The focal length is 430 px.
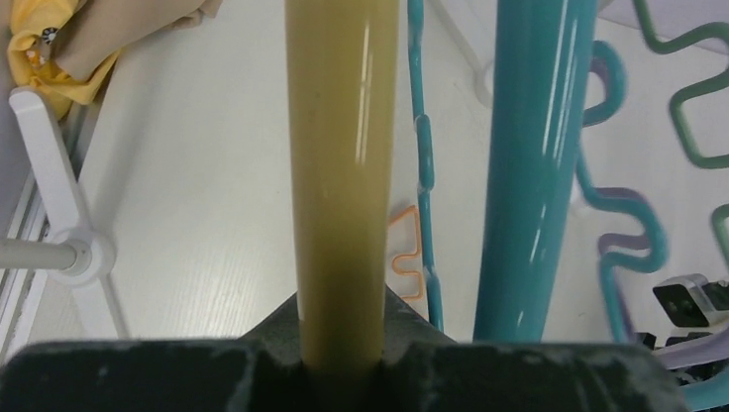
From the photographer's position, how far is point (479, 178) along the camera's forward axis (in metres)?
0.523

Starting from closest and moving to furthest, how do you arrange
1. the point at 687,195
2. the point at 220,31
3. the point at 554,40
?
the point at 554,40 → the point at 220,31 → the point at 687,195

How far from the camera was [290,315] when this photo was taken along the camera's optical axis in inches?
3.49

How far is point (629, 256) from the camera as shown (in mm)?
533

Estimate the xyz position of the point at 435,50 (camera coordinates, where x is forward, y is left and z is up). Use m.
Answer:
(0.534, -0.088, 0.194)

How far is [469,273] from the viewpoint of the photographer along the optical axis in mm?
504

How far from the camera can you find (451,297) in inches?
19.53

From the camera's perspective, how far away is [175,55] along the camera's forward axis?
482 mm

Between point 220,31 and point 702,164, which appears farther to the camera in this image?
point 702,164

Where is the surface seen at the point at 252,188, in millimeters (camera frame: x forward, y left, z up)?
(477, 126, 19)

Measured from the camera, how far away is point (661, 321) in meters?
0.534

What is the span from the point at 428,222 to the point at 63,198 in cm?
38.9

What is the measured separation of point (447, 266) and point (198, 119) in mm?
331

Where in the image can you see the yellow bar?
(339, 164)

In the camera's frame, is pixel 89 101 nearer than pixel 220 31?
Yes

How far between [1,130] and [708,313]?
2.260 ft

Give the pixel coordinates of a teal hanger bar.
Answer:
[534,145]

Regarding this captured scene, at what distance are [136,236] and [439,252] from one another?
33.7 cm

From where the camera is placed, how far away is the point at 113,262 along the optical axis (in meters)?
0.444
